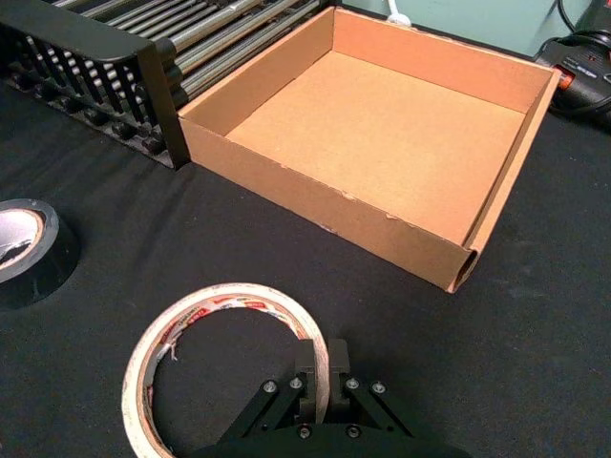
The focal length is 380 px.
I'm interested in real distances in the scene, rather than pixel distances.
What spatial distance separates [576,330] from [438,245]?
3.43 inches

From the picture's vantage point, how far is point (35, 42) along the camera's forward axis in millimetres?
263

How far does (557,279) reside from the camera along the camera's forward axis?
21.1cm

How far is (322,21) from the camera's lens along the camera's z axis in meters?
0.33

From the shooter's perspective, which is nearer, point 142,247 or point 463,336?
point 463,336

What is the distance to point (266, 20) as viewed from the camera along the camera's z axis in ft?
0.94

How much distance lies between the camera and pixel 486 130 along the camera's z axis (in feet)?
0.96

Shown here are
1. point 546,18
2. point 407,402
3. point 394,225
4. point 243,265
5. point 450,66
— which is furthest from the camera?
point 546,18

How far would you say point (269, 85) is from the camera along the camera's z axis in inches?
12.14

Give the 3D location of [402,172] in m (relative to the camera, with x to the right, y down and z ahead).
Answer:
(0.066, -0.044, 0.264)

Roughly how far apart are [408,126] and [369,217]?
130mm

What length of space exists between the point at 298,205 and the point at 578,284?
165 mm

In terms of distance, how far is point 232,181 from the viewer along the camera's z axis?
25.8 cm

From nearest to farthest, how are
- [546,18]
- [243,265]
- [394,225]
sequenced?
[394,225] < [243,265] < [546,18]

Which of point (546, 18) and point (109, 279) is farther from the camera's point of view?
point (546, 18)

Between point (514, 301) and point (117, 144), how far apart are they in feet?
0.94

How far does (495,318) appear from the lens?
0.645 feet

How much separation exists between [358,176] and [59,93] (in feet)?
0.86

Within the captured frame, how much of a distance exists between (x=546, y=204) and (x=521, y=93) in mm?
108

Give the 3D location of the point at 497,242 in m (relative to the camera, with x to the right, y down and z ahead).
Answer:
(0.115, 0.005, 0.226)

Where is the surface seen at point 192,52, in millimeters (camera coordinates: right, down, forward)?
(-74, -116, 239)

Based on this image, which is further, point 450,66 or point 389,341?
point 450,66

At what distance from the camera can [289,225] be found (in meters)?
0.23
